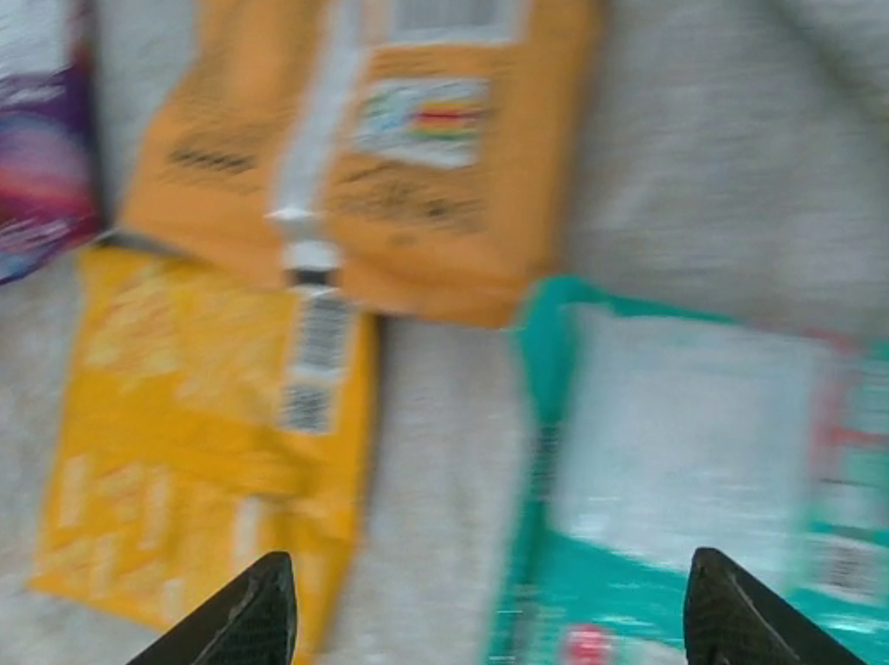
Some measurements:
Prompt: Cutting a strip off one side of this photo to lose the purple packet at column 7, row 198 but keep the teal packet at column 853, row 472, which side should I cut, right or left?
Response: Left.

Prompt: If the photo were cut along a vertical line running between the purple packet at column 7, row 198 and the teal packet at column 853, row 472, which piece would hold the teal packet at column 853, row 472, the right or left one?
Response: Right.

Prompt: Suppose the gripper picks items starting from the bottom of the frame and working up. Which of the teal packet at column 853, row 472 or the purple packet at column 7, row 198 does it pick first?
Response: The teal packet.

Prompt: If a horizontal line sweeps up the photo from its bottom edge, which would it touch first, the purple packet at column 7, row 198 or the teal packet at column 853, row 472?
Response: The teal packet.

